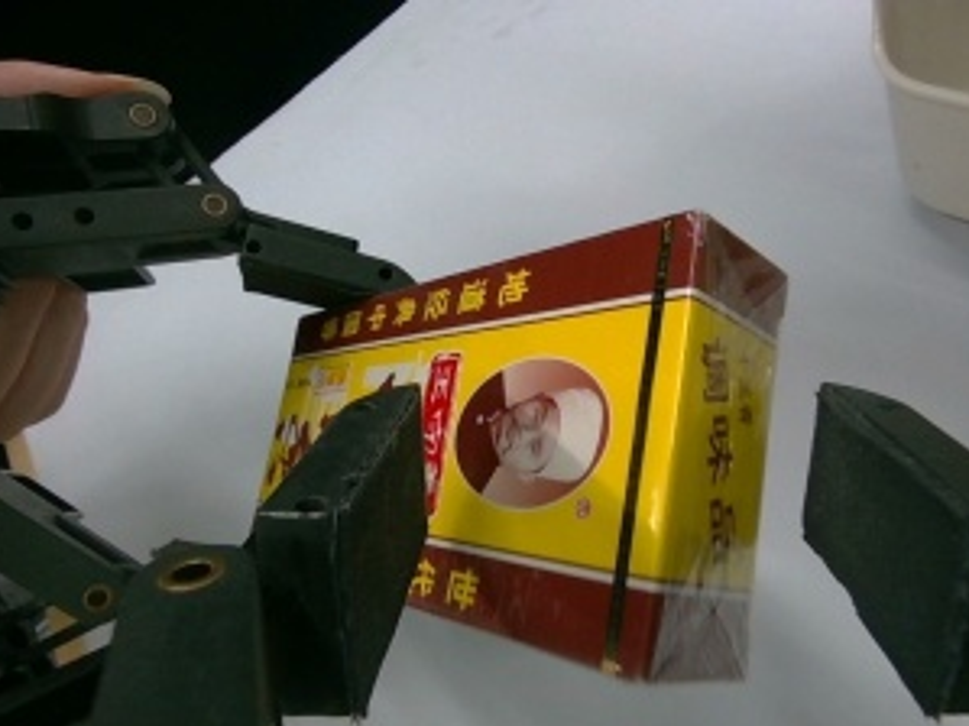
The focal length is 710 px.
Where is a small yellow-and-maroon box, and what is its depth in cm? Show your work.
Pixel: (588, 351)
Edges: (498, 631), (540, 254)
Size in pixels = sqrt((540 - 498)^2 + (631 - 254)^2) = 379 px
Real size: about 5.5 cm
Distance = focal length * real size / size in pixels = 710 * 5.5 / 379 = 10.3 cm
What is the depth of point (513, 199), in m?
0.294
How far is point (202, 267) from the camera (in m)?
0.362
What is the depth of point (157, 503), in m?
0.271
